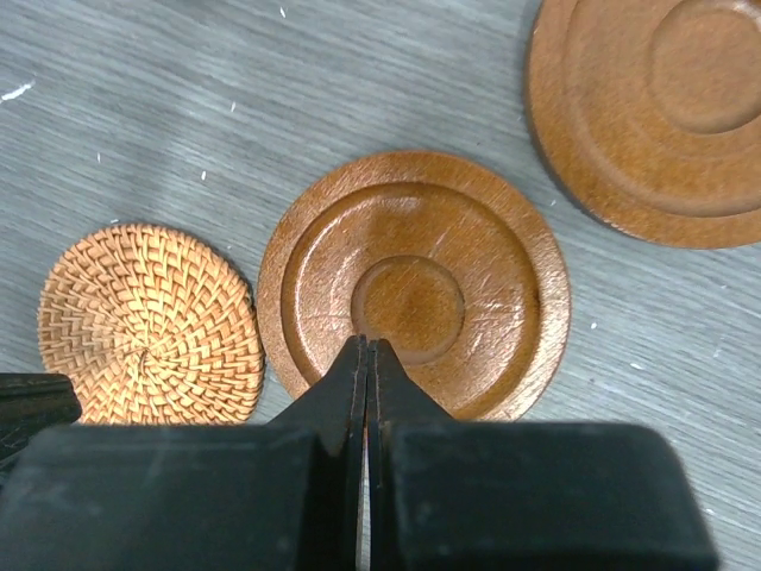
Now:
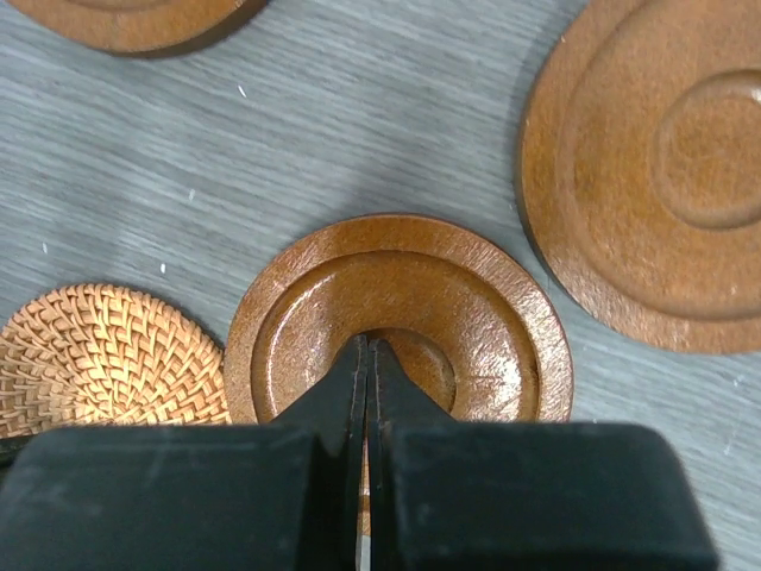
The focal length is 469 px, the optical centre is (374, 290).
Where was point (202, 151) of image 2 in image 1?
[245, 67]
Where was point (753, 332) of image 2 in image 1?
[738, 228]
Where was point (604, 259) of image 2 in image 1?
[603, 161]
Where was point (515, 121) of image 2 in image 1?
[524, 39]
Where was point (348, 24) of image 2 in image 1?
out of view
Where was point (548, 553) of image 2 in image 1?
on the gripper
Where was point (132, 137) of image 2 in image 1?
[183, 54]
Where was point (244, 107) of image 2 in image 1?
[283, 26]
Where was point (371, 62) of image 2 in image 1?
out of view
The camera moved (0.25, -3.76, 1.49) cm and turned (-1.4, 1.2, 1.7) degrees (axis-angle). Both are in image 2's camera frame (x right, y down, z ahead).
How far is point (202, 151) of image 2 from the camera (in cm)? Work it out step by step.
Same point in image 1: (245, 67)
Lens distortion: small
Corrected for the turn = (245, 67) rotated by (1.4, -1.2, -1.7) degrees = (226, 56)
Disparity in y = 56 − 151 = -95 px
Pixels from centre = 56 − 290 = -234 px
Depth = (focal length × move down − pixels from centre × move ahead) / disparity = (469 × (-3.76) − (-234) × 1.49) / (-95) = (-1763.44 − (-348.66)) / (-95) = -1414.78 / (-95) = 14.9 cm
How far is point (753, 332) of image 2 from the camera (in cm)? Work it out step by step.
Same point in image 1: (738, 228)
Lens distortion: small
Corrected for the turn = (738, 228) rotated by (1.4, -1.2, -1.7) degrees = (722, 207)
Disparity in y = 207 − 332 = -125 px
Pixels from centre = 207 − 290 = -83 px
Depth = (focal length × move down − pixels from centre × move ahead) / disparity = (469 × (-3.76) − (-83) × 1.49) / (-125) = (-1763.44 − (-123.67)) / (-125) = -1639.77 / (-125) = 13.1 cm
